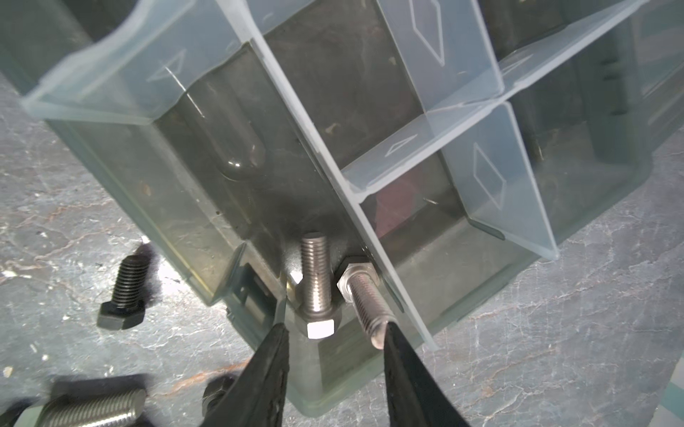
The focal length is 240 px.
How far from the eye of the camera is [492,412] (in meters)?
0.203

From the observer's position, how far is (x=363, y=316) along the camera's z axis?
0.111m

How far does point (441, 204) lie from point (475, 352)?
12.1 cm

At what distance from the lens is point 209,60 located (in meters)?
0.105

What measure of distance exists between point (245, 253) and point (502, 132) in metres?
0.128

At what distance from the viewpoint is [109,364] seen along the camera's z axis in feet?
0.452

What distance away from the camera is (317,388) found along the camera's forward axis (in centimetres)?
11.5

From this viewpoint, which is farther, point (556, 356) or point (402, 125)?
point (556, 356)

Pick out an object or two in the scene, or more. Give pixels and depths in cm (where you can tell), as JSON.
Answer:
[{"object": "box wall", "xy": [110, 147]}, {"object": "black screw", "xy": [125, 292], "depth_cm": 11.9}]

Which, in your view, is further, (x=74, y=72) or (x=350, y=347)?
(x=350, y=347)

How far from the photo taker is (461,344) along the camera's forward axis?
0.181 metres

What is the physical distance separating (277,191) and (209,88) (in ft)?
0.186

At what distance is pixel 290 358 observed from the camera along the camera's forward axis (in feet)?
0.388

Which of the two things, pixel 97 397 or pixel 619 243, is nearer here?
pixel 97 397

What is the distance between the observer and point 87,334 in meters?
0.132

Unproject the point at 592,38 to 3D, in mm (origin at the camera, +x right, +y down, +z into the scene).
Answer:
(89, -54, 83)

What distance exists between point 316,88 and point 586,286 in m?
0.251

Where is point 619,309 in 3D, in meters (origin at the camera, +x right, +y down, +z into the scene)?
(0.242, 0.084, 0.204)
